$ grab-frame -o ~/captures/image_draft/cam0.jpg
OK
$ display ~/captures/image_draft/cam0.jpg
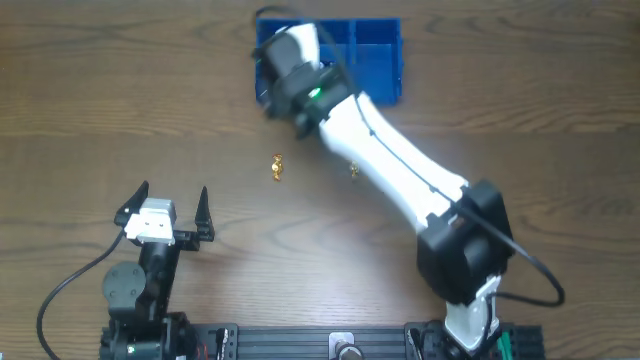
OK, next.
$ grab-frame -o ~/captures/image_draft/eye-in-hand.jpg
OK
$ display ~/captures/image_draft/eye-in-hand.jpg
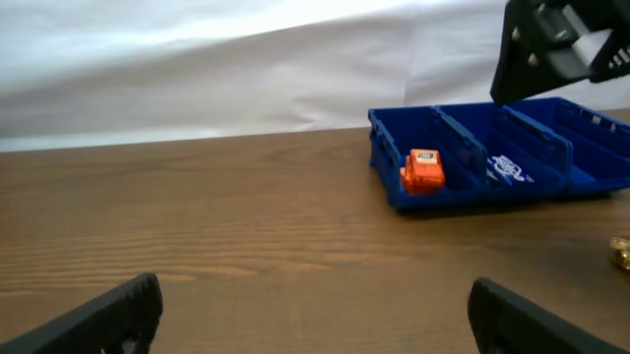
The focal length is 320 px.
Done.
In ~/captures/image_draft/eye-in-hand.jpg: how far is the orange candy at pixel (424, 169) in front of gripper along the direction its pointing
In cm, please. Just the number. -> 29.7
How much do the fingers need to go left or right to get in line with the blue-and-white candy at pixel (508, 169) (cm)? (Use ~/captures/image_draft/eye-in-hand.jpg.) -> 24.5 to the right
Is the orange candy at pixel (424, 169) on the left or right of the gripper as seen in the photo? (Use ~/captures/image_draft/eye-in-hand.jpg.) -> right
